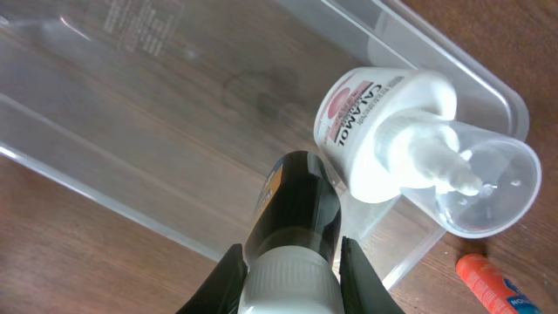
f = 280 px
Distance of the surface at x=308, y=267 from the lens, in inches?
3.0 in
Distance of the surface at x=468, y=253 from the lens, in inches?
9.8 in
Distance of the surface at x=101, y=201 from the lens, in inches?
9.4 in
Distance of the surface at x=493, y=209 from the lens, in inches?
3.4 in
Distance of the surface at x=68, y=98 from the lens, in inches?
8.3 in
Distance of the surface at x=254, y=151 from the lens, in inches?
8.7 in
